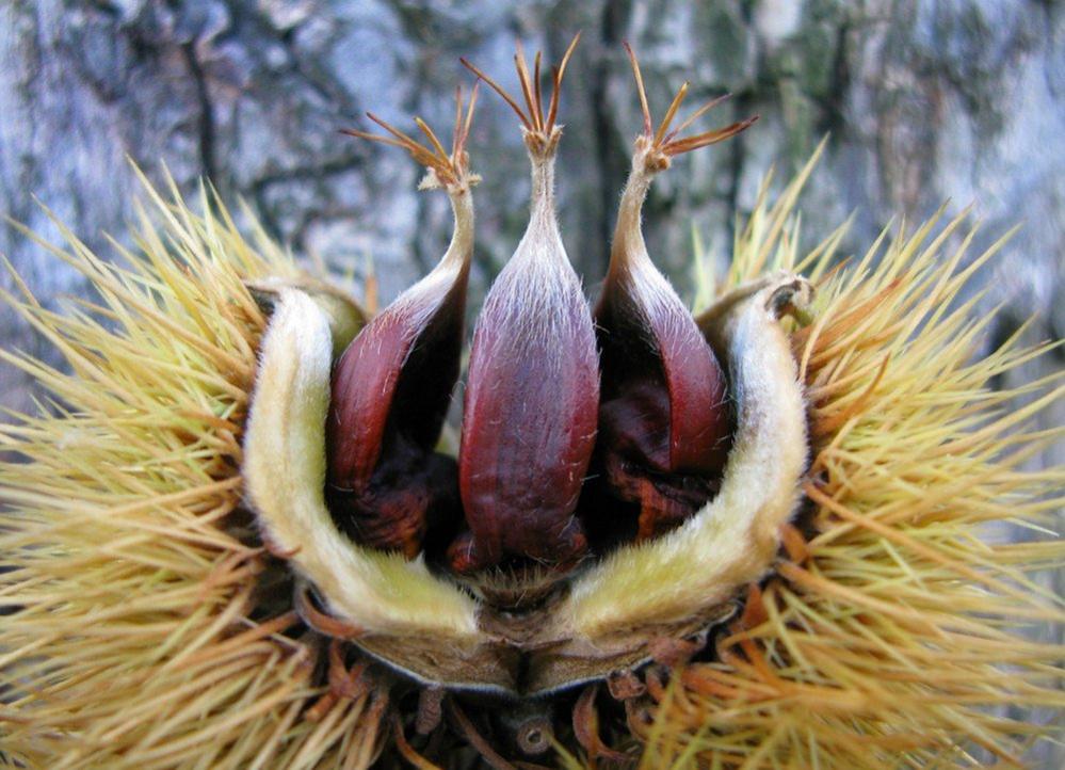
Prompt: Any idea how far the dark red nut at (531, 384) is from the cream husk lining at (597, 589)? I need it in mm.
Response: 16 millimetres.

Prompt: How wide is the dark red nut at (531, 384) from the gripper's point of view? I need it in mm.
Response: 9 millimetres.

Prompt: Depth of the cream husk lining at (597, 589) from the viewer? I need it in mm.
Response: 95 millimetres.

